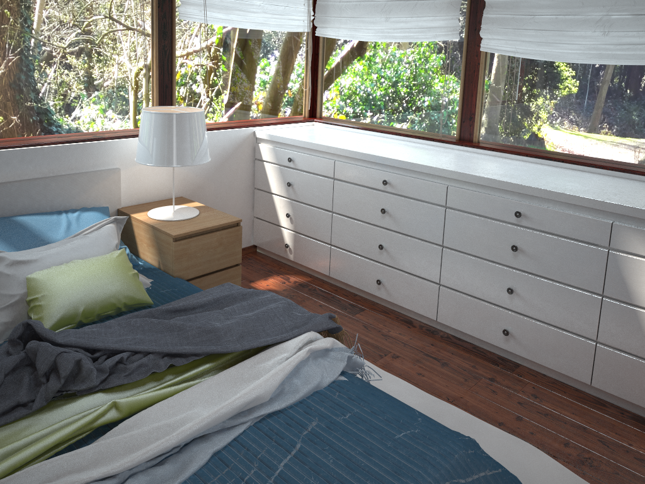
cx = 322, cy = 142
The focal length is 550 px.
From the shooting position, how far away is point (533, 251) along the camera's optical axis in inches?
99.3

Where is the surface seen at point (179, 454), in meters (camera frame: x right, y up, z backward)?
(-0.40, -0.87, -1.53)

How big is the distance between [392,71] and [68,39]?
206cm

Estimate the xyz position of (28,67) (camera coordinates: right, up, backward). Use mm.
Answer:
(-1523, 386, -2849)

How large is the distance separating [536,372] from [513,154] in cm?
118

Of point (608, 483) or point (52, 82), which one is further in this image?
point (52, 82)

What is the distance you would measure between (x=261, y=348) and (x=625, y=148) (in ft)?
6.95

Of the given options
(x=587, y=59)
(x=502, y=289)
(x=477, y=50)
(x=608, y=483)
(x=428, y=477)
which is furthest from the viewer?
(x=477, y=50)

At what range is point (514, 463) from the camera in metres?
1.96

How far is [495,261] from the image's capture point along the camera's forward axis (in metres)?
2.66

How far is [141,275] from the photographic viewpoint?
8.86 ft

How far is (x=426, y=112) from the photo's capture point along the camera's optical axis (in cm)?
369

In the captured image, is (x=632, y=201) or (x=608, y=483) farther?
(x=632, y=201)

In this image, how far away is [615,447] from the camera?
2103 millimetres

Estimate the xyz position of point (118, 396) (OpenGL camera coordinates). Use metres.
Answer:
(-0.63, -0.79, -1.71)

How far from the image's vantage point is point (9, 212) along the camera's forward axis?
8.91 feet

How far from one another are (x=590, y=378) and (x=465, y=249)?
757mm

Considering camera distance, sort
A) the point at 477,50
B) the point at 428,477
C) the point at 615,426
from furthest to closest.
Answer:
the point at 477,50 → the point at 615,426 → the point at 428,477

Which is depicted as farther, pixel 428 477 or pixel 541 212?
pixel 541 212

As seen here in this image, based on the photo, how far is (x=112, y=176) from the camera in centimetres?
308

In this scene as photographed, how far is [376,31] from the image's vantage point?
12.5 feet

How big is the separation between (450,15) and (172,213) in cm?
203

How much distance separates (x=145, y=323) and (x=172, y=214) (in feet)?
3.56
